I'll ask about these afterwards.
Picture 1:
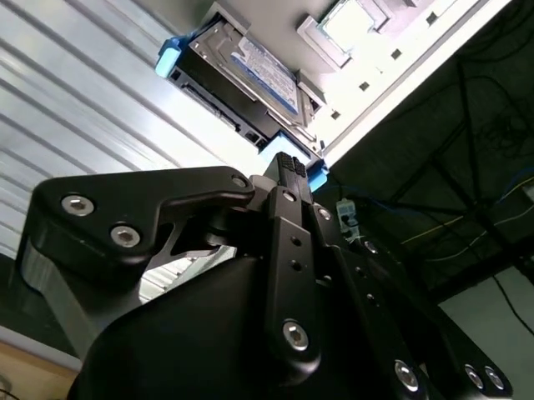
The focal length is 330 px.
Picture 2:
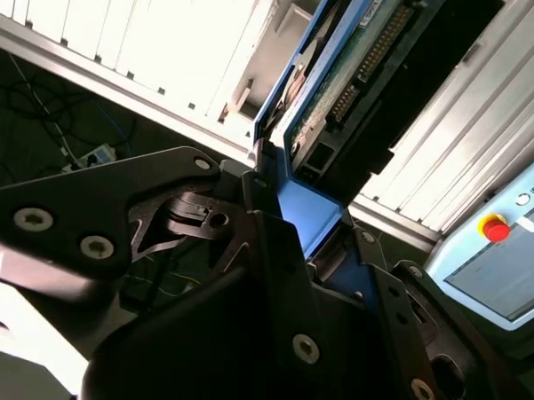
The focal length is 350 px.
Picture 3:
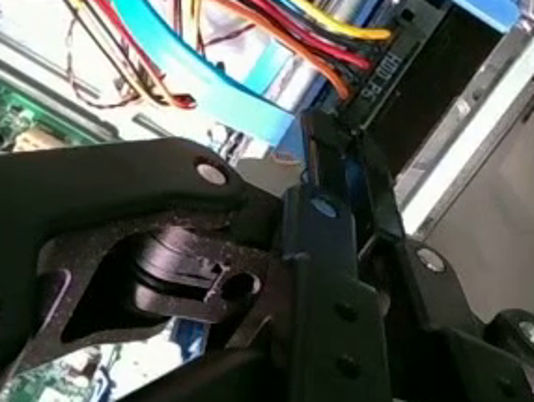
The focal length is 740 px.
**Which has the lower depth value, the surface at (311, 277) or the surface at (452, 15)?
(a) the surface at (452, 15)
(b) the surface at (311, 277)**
b

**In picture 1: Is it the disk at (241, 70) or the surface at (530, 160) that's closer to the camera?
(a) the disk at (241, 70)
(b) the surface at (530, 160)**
a

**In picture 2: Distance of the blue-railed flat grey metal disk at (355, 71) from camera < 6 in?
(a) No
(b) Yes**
b

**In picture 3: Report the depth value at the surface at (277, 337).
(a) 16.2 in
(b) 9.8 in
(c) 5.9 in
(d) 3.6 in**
d

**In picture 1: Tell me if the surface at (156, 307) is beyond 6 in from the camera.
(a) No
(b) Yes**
a

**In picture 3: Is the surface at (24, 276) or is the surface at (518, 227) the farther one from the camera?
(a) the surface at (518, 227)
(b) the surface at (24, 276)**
a

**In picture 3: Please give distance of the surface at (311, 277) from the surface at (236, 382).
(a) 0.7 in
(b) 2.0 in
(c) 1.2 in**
a

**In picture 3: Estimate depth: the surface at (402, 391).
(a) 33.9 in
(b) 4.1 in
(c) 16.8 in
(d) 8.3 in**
b

